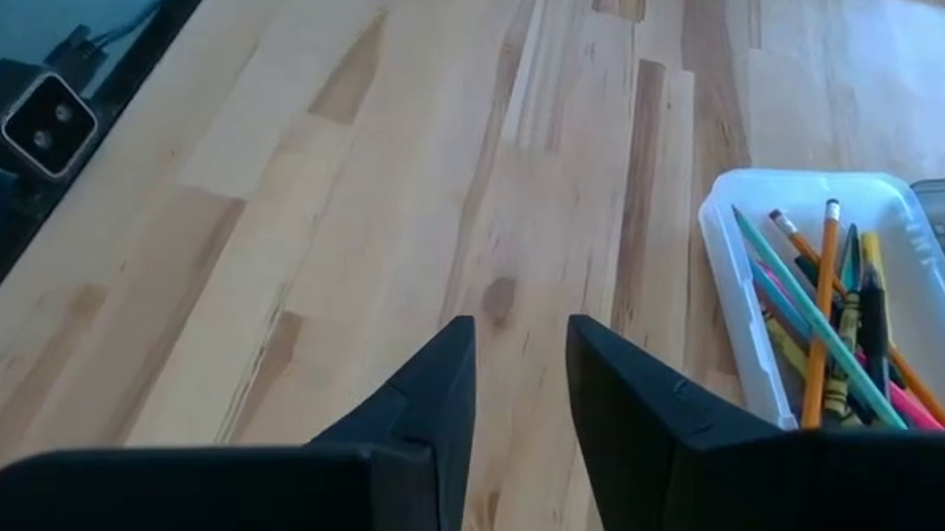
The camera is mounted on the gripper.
1. Tell me the gap between the fingertips and the orange pencil located at [831, 229].
Approximately 11.4 inches.
